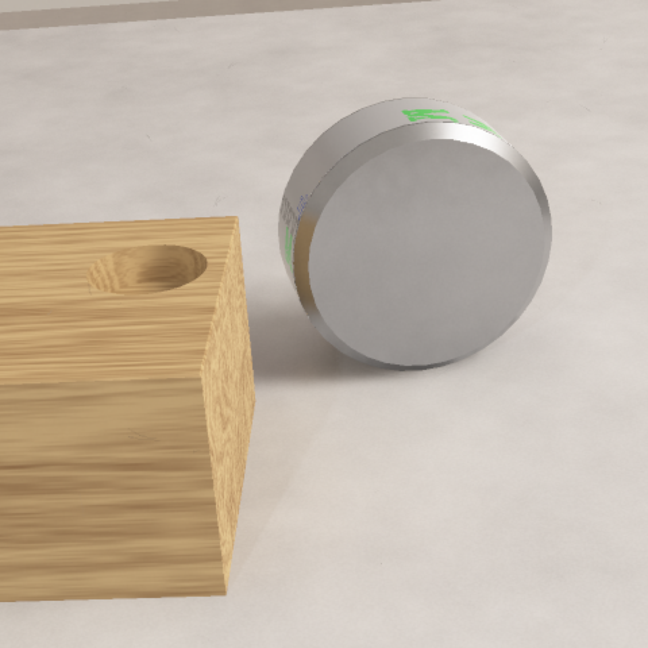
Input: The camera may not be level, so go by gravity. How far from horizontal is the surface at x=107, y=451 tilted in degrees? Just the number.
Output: 90
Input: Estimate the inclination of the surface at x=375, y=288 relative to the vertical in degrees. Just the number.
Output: 0
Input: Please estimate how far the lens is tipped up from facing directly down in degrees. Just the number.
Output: 64
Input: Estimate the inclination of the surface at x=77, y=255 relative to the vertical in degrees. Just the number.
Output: 90
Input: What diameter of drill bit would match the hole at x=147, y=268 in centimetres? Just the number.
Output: 3.4
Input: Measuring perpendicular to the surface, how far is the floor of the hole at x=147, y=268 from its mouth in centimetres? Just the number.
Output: 1.2
